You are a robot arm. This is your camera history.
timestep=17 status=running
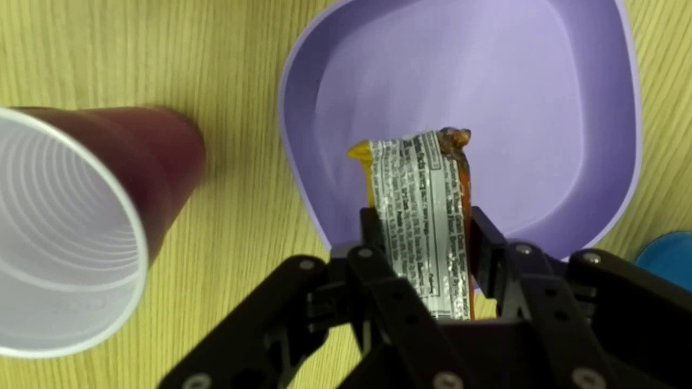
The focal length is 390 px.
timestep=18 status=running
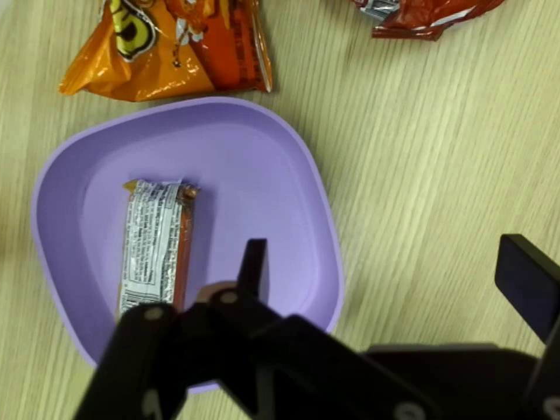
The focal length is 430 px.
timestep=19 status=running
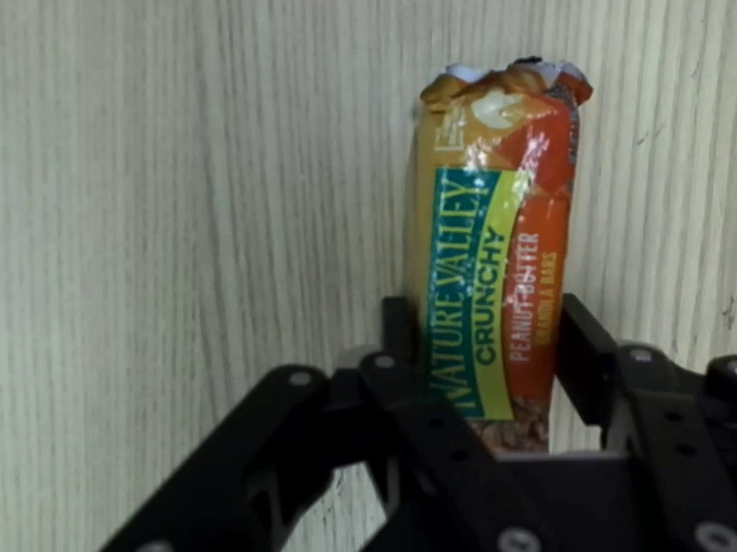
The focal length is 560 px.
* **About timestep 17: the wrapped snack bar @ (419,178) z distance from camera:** 6 inches.
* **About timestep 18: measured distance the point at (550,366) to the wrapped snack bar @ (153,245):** 9 inches.
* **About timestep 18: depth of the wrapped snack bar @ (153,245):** 11 inches.
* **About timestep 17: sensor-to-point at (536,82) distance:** 9 inches.
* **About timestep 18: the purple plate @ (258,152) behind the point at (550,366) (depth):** 8 inches.
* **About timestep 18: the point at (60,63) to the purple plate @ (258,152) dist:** 5 inches.
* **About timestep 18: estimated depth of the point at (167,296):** 11 inches.
